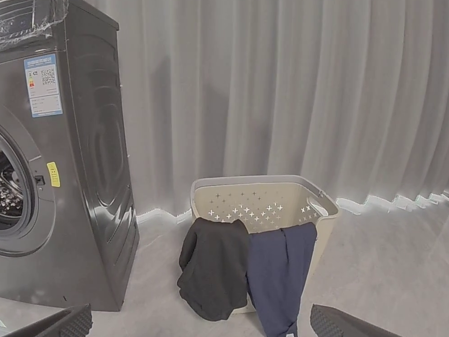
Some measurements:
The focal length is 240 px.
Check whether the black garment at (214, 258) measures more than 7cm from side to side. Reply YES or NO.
YES

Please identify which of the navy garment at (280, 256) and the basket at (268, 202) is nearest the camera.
the navy garment

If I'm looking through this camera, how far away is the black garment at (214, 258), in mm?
around 496mm

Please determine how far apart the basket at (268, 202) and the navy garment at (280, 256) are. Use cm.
around 28.3cm

